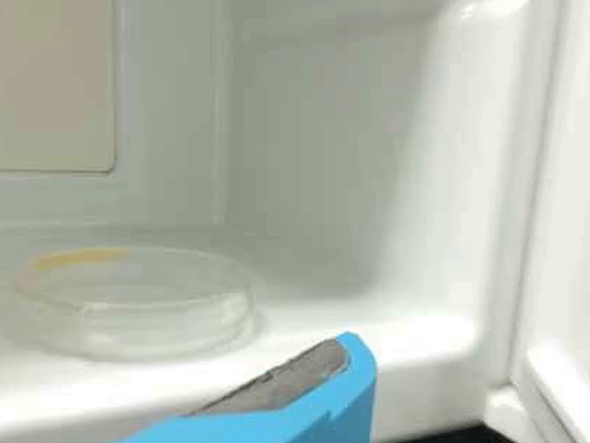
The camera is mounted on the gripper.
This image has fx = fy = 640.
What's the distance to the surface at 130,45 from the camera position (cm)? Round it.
approx. 45 cm
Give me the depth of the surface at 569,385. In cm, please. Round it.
approx. 22 cm
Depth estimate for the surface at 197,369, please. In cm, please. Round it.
approx. 23 cm
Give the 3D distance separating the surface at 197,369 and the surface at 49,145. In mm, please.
approx. 260 mm
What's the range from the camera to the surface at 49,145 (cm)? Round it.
approx. 43 cm
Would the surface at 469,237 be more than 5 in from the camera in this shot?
yes
